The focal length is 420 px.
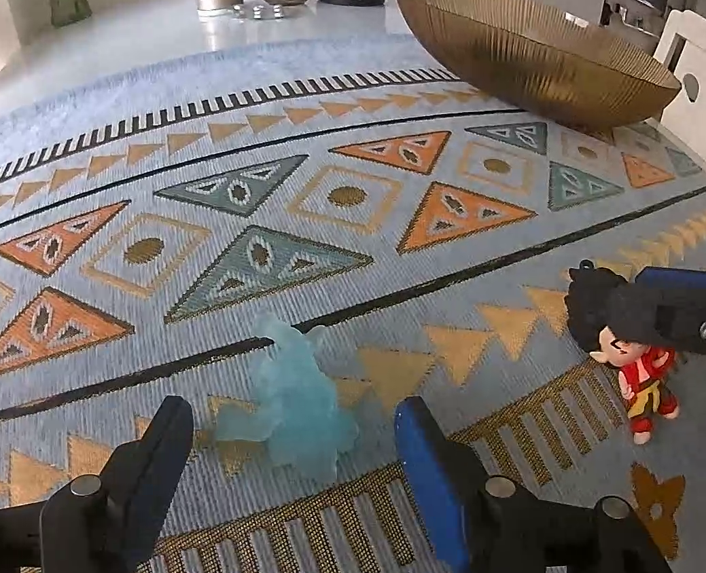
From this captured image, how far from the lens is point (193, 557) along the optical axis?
0.09 metres

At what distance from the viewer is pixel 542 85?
23.3 cm

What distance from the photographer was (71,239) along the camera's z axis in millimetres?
170

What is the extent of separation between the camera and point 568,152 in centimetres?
26.1

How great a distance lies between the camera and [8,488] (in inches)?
3.62

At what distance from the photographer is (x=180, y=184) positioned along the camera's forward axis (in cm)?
20.1

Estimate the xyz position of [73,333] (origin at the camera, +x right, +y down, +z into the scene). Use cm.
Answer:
(-10.8, 1.8, 13.6)

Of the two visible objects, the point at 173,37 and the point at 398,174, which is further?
the point at 173,37

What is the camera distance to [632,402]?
0.427 ft

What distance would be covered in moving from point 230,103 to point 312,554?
0.906 feet

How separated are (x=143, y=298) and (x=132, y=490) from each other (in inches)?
3.94

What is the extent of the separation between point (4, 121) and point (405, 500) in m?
0.41

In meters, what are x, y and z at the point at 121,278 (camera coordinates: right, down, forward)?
(-0.097, -0.004, 0.157)

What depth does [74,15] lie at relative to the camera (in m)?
0.59

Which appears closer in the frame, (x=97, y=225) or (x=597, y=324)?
(x=597, y=324)

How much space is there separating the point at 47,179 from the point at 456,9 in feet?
1.35

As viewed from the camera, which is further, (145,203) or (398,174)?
(398,174)

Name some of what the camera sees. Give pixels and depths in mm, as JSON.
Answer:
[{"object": "translucent pale blue figurine", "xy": [294, 407], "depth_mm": 128}, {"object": "doll", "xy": [627, 349], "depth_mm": 126}]
